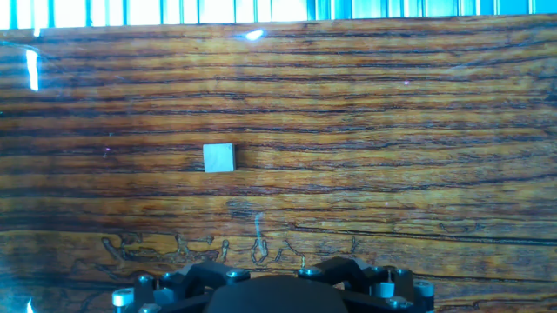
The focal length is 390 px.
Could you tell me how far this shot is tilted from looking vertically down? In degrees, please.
0
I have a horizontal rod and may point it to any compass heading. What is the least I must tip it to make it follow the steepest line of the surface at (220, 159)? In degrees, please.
14
